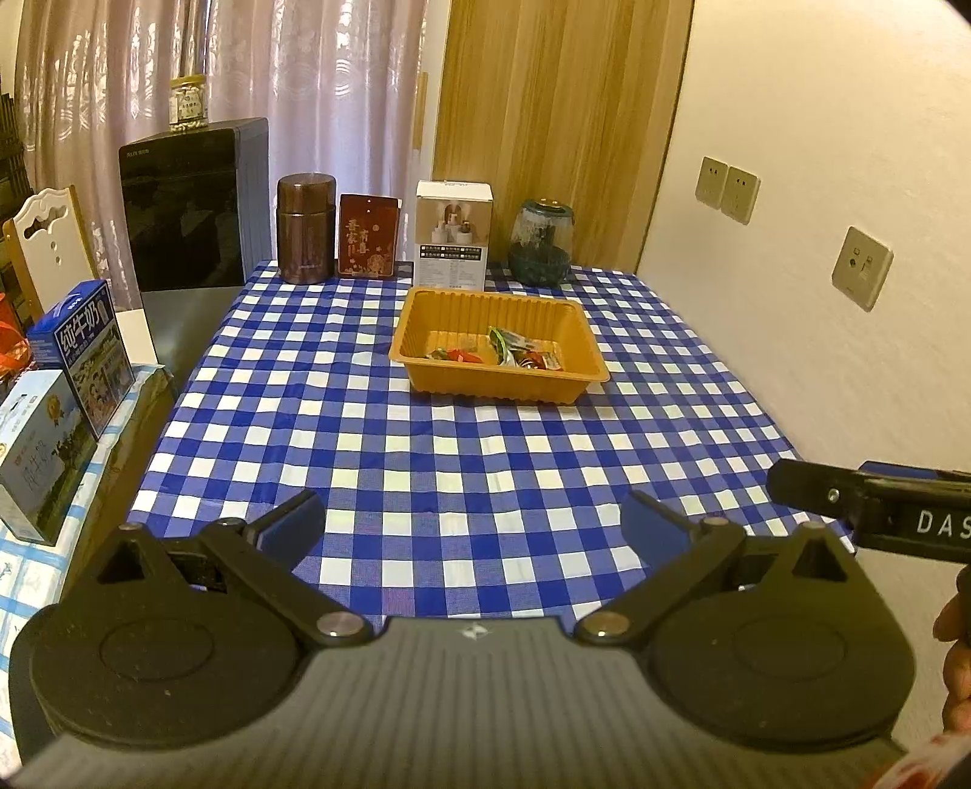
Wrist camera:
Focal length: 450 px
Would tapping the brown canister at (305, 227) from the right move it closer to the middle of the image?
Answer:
no
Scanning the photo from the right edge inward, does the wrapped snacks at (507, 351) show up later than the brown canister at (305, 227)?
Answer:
no
